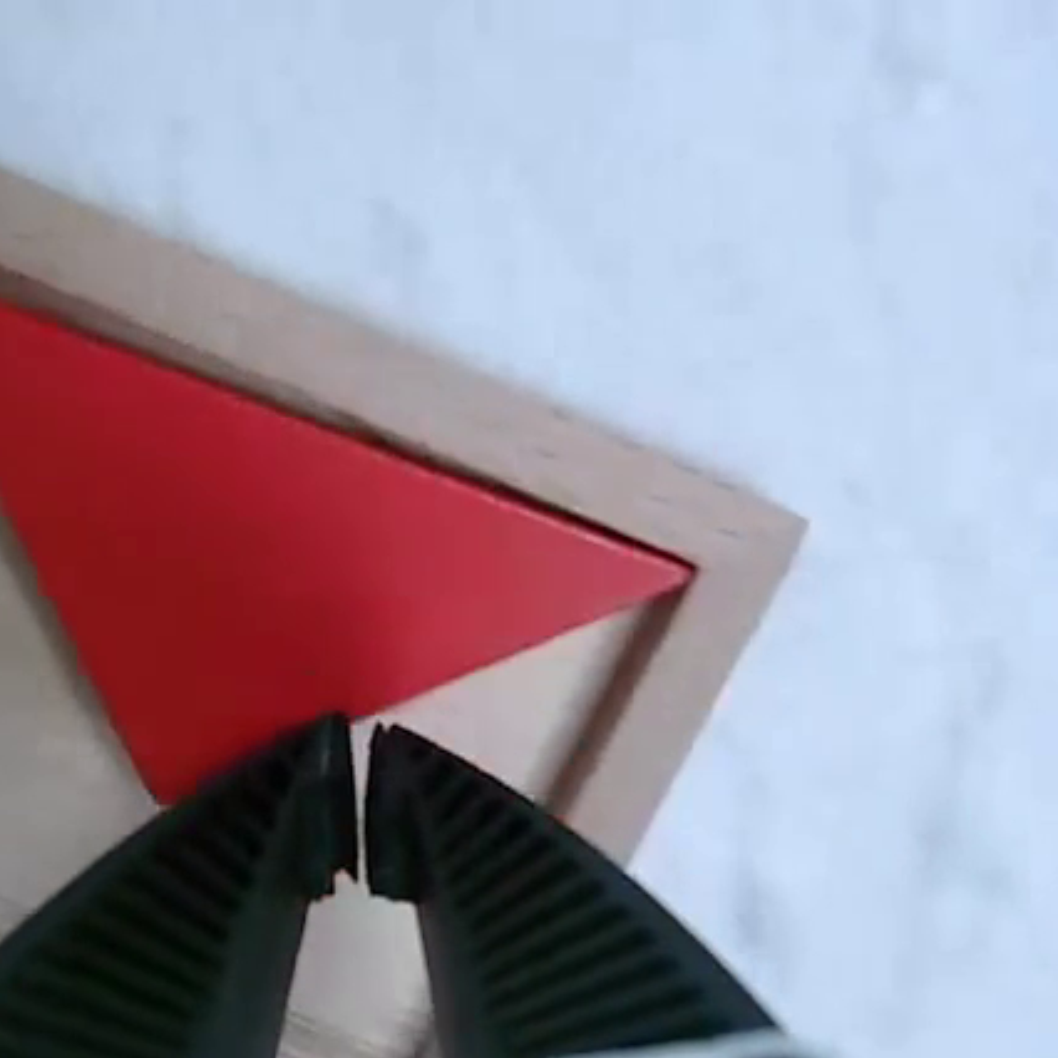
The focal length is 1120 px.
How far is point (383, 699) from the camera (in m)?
0.136
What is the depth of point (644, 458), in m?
0.131
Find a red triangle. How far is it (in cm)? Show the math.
Location: (254, 572)
Endpoints: (152, 789), (295, 418)
Apparent span = √((295 − 152)² + (789 − 418)²) = 398 px
True span ≈ 4.9 cm
Distance = focal length × true span / apparent span = 1120 × 4.9 / 398 = 13.8 cm
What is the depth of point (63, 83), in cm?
12.5
